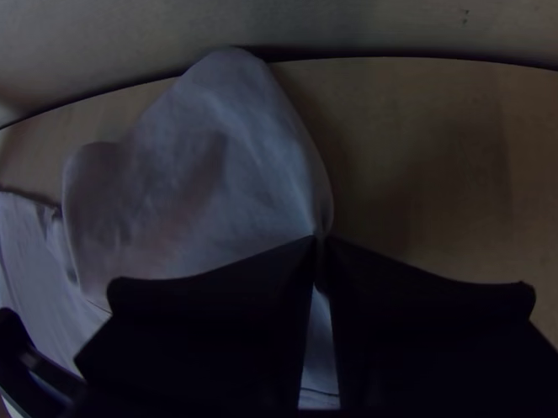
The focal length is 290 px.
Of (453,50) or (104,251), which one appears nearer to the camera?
(453,50)

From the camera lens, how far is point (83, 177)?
0.133m

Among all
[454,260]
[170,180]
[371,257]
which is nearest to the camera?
[371,257]

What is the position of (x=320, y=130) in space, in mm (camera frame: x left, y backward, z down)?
(-18, -121, -34)

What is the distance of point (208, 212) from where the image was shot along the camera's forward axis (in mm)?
124

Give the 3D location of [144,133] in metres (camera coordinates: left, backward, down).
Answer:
(0.074, -0.141, -0.038)

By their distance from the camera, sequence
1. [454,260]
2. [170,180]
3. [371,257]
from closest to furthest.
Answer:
[371,257], [454,260], [170,180]

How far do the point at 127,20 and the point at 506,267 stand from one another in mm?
230

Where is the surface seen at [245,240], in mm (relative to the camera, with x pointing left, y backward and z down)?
(14, -118, 13)

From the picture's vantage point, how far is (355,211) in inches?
4.44

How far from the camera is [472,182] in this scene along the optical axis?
0.321 ft

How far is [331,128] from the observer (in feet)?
0.392

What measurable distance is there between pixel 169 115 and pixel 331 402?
153 millimetres

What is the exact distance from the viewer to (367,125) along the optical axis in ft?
0.375

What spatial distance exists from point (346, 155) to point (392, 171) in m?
0.020

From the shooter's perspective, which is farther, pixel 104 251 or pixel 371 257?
pixel 104 251

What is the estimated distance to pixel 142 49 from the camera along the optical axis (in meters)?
0.153

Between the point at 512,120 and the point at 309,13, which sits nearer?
the point at 512,120

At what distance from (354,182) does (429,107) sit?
47 millimetres

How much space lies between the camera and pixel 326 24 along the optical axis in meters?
0.120

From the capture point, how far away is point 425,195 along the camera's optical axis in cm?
10.4

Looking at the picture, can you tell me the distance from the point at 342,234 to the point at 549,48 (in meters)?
0.151

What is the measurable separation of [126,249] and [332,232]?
10.4 cm
